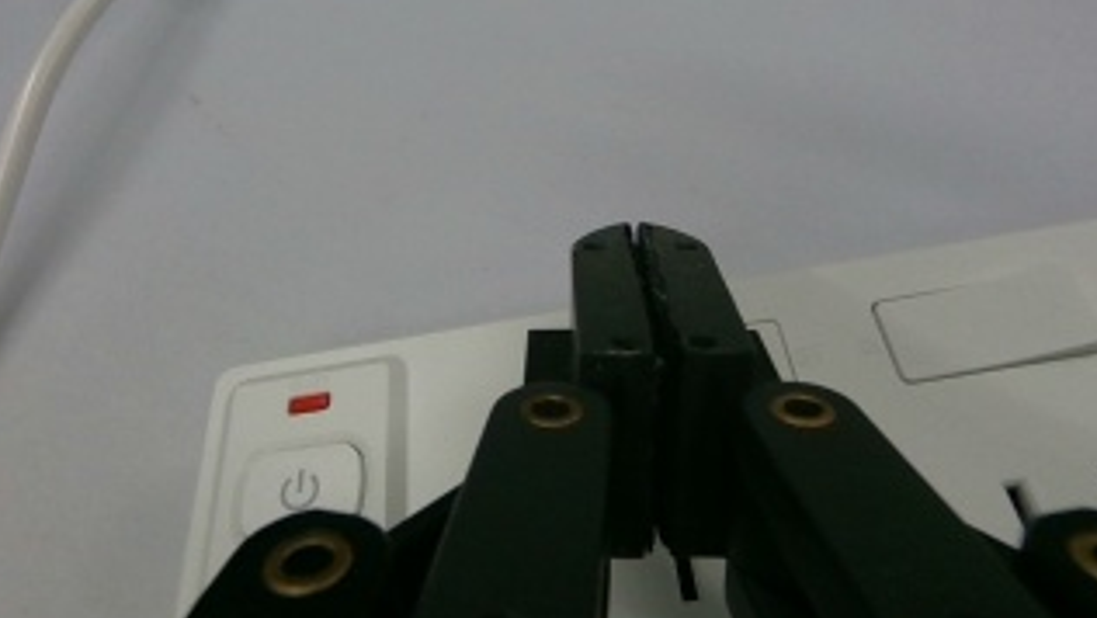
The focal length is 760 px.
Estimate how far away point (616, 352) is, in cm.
7.6
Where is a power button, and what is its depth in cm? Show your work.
Location: (300, 477)
Opposite edges: (241, 496), (363, 472)
Apparent size = √((363 - 241)² + (496 - 472)²) = 124 px
Actual size ≈ 1.9 cm
Distance = focal length · actual size / apparent size = 760 · 1.9 / 124 = 11.6 cm
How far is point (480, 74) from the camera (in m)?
0.195
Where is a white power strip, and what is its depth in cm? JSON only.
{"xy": [1067, 359], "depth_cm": 10.7}
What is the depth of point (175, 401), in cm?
15.0
